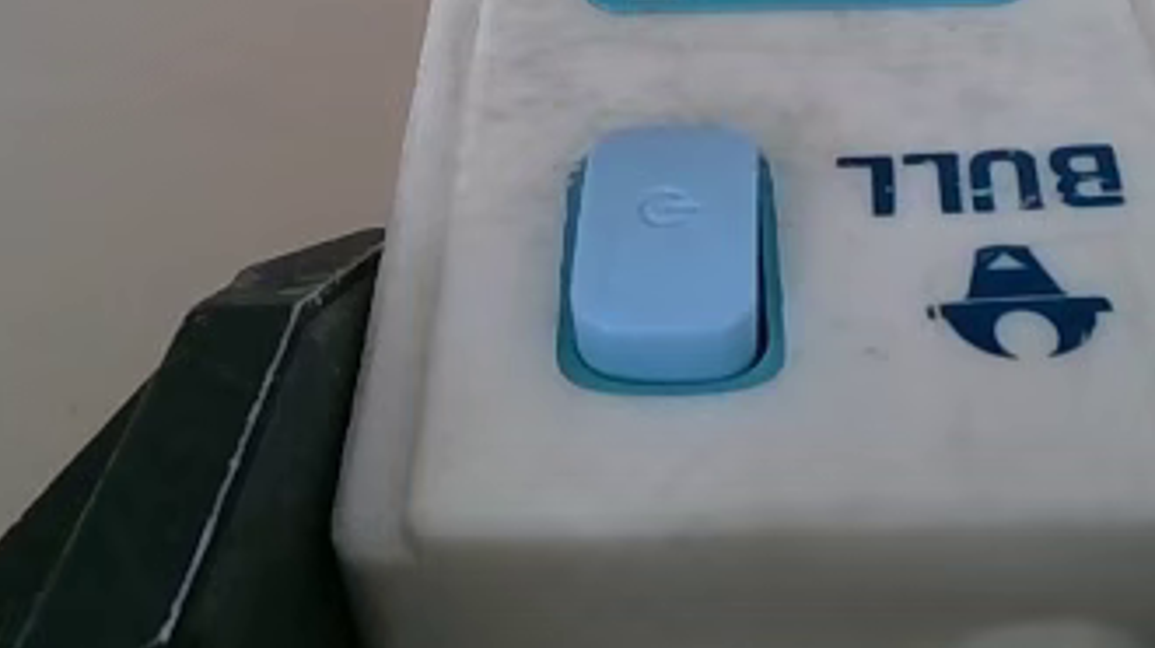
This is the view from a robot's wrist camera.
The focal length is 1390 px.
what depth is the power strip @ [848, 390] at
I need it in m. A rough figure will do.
0.07 m
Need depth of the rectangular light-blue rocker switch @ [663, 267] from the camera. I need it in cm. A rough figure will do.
8 cm
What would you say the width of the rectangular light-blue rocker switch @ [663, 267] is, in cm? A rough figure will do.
1 cm
